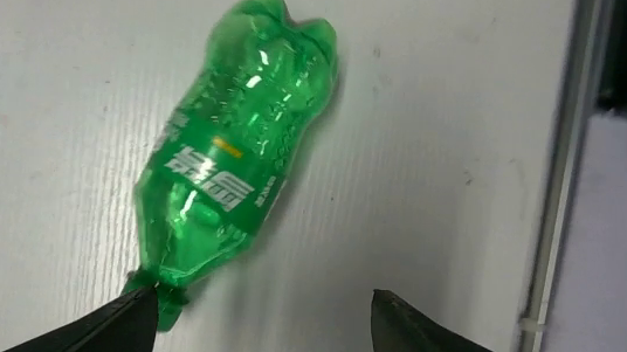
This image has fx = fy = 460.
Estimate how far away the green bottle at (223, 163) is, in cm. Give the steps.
Physical size ~ 5.8 cm
Endpoints: (164, 132), (278, 193)
Size in pixels = sqrt((278 - 164)**2 + (193 - 132)**2) = 129 px
Distance from the camera = focal length * physical size / size in pixels = 460 * 5.8 / 129 = 20.7 cm
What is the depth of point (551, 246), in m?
0.269
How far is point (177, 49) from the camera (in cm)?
24.8
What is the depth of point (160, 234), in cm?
20.3
